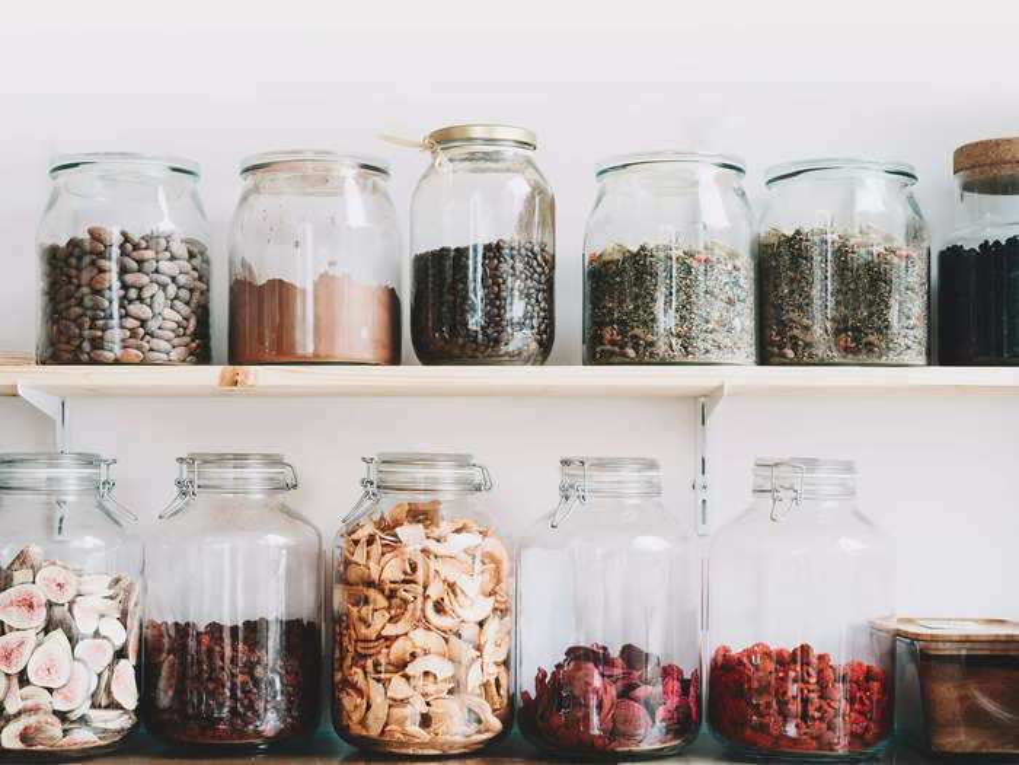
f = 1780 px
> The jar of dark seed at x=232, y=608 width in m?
0.13
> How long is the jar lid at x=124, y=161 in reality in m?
0.11
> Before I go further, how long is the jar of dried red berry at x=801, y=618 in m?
0.22
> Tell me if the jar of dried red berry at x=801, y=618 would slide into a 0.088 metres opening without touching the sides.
nope
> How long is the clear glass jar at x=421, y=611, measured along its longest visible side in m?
0.22
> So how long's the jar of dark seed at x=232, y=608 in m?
0.22
